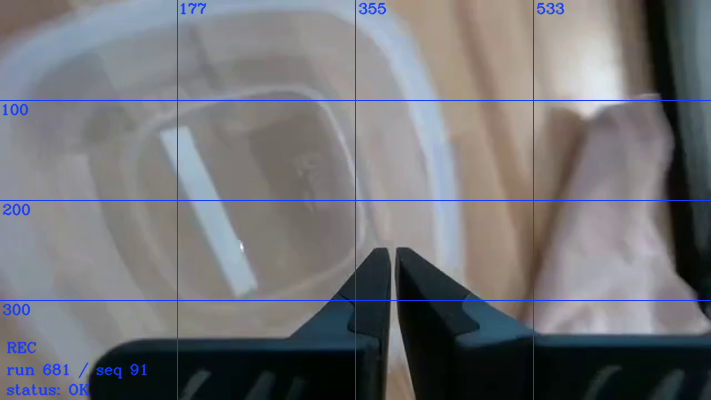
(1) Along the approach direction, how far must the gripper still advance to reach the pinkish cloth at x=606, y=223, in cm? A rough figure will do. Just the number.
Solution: 15
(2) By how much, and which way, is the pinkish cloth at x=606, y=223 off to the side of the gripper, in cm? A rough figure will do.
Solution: 17 to the right
